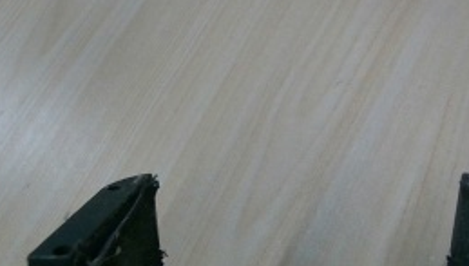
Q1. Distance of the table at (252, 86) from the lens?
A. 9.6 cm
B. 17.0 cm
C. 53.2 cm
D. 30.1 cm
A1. B.

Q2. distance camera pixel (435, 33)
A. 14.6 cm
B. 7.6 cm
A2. A.

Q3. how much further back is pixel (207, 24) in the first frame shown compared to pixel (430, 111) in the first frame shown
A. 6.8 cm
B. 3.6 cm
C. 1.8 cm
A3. A.

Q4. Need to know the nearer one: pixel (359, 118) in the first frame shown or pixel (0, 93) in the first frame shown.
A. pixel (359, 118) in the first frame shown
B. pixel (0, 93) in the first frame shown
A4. A.

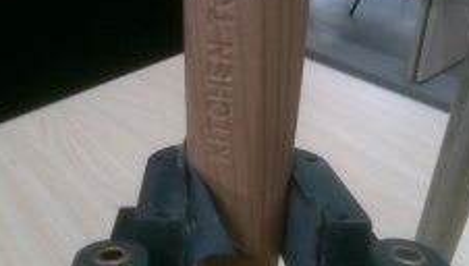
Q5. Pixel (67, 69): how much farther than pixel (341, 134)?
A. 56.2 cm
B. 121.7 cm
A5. A.

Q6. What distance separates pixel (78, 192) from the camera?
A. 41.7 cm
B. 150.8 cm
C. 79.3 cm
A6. A.

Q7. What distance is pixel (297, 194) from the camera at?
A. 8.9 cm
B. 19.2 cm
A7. A.

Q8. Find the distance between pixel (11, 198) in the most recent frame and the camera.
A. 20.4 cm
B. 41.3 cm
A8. B.

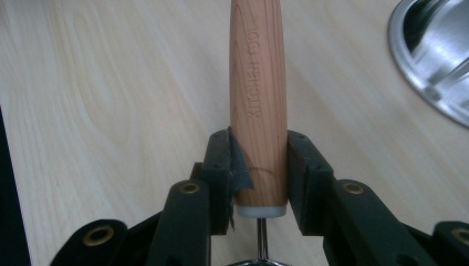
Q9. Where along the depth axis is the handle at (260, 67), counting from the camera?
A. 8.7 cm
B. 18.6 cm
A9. A.

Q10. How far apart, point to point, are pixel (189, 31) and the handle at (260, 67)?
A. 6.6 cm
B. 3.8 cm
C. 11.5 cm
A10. C.

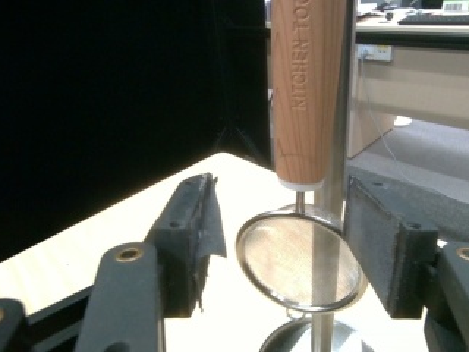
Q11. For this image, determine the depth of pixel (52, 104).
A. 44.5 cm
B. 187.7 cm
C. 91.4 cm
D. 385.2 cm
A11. C.

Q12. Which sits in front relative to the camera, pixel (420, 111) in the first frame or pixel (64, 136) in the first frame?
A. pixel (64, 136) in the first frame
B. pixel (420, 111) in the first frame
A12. B.

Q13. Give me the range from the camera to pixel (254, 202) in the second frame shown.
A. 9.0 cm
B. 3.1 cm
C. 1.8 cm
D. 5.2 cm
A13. A.

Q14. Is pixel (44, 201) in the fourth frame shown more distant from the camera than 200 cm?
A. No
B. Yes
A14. A.

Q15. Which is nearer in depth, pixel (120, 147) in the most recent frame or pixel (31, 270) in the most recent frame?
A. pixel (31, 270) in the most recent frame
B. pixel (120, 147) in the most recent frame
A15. A.

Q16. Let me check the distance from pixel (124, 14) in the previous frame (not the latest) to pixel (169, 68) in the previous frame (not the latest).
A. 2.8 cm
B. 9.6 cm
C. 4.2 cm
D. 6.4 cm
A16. D.

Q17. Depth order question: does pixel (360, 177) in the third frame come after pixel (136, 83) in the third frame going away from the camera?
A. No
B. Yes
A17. A.

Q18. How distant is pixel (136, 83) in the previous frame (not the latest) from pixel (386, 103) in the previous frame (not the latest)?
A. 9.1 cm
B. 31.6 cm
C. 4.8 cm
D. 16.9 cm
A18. D.

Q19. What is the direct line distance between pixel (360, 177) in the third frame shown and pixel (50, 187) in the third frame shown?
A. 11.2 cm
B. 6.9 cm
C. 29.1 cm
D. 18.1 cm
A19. D.

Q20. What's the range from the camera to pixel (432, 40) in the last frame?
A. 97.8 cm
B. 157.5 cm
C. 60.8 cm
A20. A.

